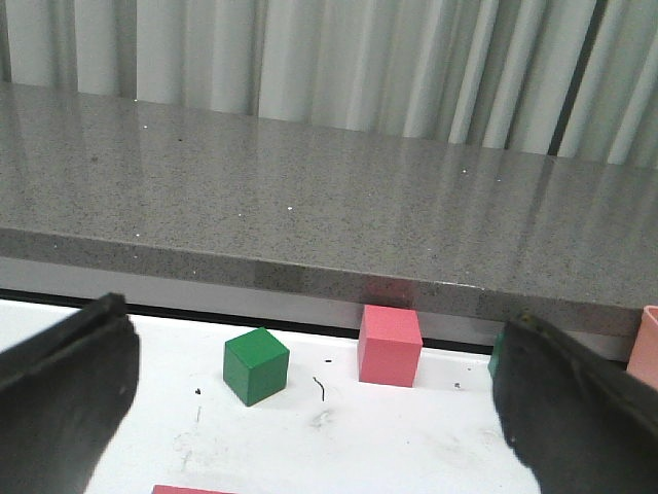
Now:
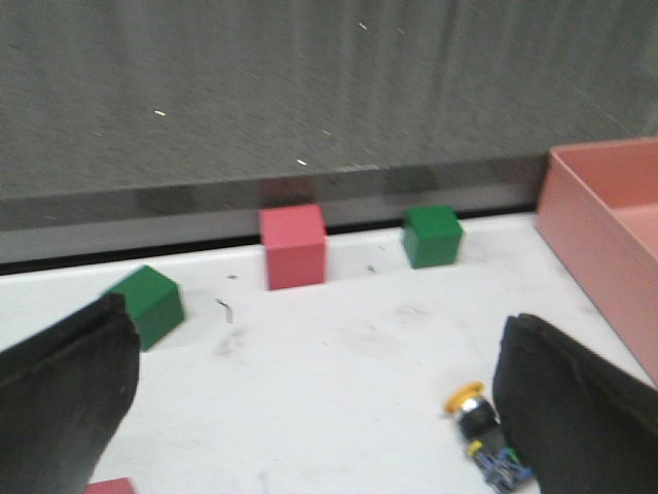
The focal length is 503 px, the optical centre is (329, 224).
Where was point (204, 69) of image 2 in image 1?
[327, 181]
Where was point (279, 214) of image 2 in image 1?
[381, 310]
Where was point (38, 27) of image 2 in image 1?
[197, 127]
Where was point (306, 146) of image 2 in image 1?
[410, 257]
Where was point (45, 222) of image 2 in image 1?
[187, 277]
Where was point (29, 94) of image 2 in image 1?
[188, 176]
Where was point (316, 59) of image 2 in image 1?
[423, 190]
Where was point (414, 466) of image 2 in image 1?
out of view
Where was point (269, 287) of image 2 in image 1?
[361, 378]
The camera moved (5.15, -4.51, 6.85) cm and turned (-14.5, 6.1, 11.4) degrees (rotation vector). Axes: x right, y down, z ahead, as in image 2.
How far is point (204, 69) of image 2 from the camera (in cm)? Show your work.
Same point in image 1: (327, 181)
Lens distortion: small
With the camera's turn undone = (327, 181) rotated by (14.5, -6.1, -11.4) degrees = (249, 54)
Parallax in x = 249 - 204 = 45 px
Pixels from centre = 249 - 329 = -80 px
Depth = (focal length · move right - pixels from centre · move ahead) / parallax = (503 · 5.15 - (-80) · 6.85) / 45 = (2590.45 - (-548)) / 45 = 3138.45 / 45 = 69.7 cm
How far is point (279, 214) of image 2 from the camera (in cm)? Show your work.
Same point in image 1: (381, 310)
Lens distortion: small
With the camera's turn undone = (381, 310) rotated by (14.5, -6.1, -11.4) degrees = (330, 176)
Parallax in x = 330 - 279 = 51 px
Pixels from centre = 330 - 329 = 1 px
Depth = (focal length · move right - pixels from centre · move ahead) / parallax = (503 · 5.15 - 1 · 6.85) / 51 = (2590.45 - 6.85) / 51 = 2583.6 / 51 = 50.7 cm
